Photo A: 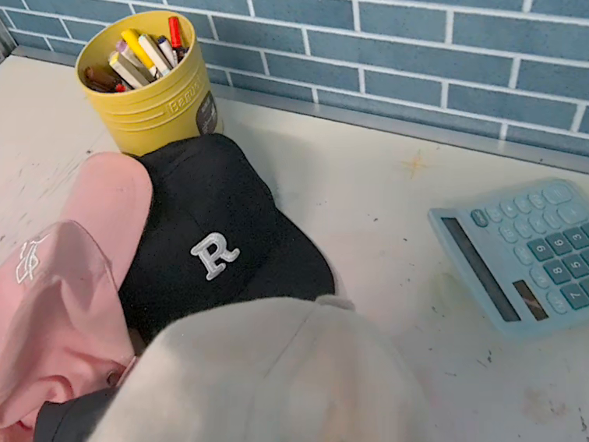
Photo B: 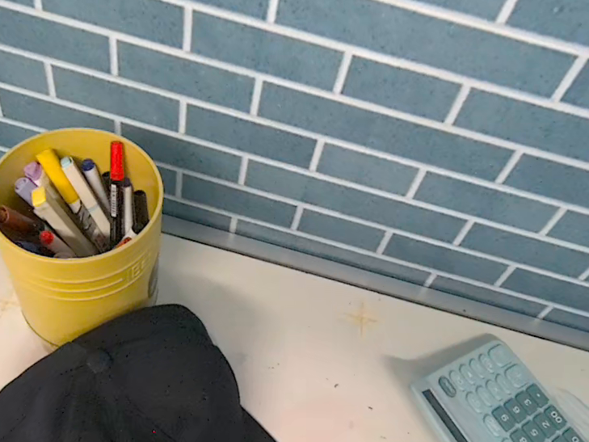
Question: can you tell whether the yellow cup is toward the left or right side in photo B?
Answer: left

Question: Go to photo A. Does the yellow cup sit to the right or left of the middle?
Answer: left

